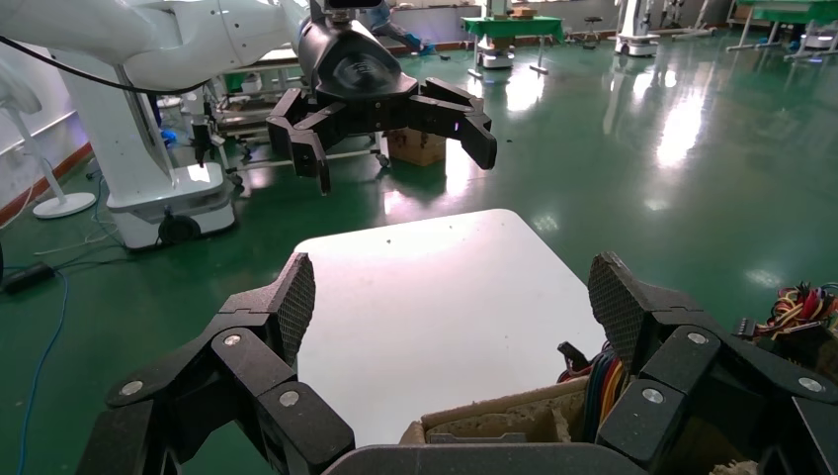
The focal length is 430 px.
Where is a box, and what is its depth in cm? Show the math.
Position in the image: (417, 147)
Edges: (388, 141), (444, 154)
Size in the image = sqrt((444 - 388)^2 + (154 - 141)^2) = 57 px
Physical size ≈ 41.4 cm
Distance = focal length * physical size / size in the image = 430 * 41.4 / 57 = 312.3 cm
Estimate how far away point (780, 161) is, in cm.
276.7
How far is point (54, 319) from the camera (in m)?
1.75
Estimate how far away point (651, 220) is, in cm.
222.9
